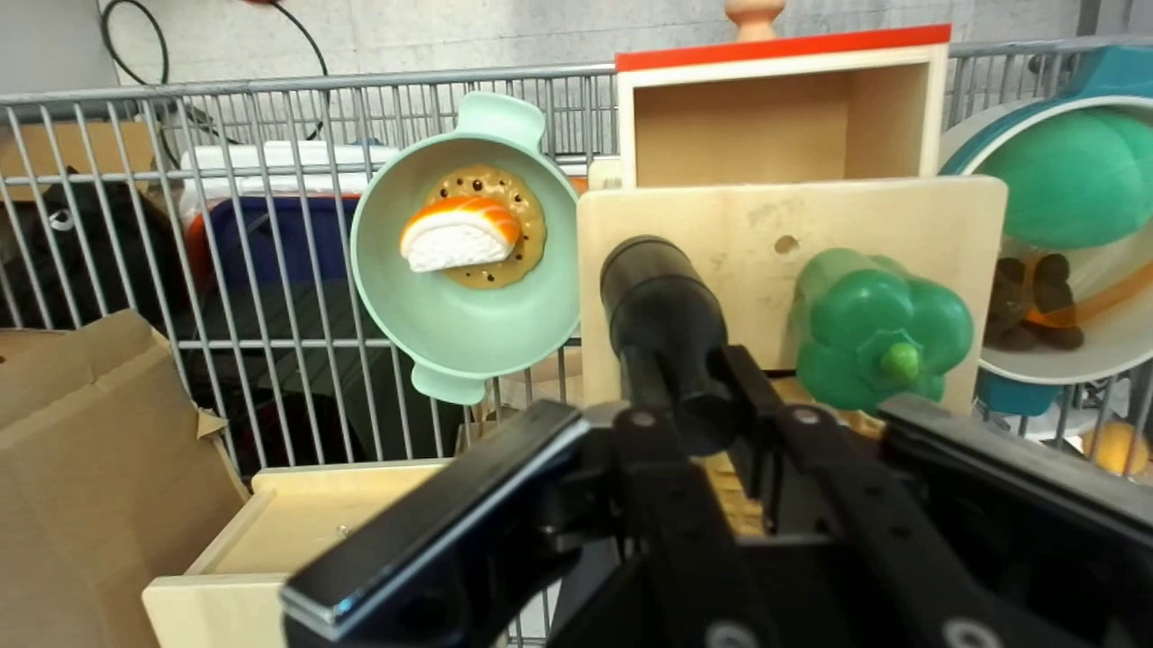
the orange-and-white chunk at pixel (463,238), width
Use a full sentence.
The orange-and-white chunk at pixel (463,238) is approximately 33 mm in width.

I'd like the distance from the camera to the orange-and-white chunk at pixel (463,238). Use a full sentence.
Looking through the camera, the orange-and-white chunk at pixel (463,238) is about 314 mm away.

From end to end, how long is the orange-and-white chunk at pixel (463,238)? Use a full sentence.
From one end to the other, the orange-and-white chunk at pixel (463,238) is roughly 59 mm.

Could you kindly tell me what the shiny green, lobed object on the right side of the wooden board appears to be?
It appears to be a toy green bell pepper.

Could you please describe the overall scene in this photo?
A black robotic gripper reaches over a metal wire rack or basket holding toy food, bowls and wooden pieces. It is at a dark cylindrical object near a wooden board, with bowls on either side. A cardboard box stands at the left, and a pale concrete wall is behind.

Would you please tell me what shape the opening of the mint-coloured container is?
Its opening is round.

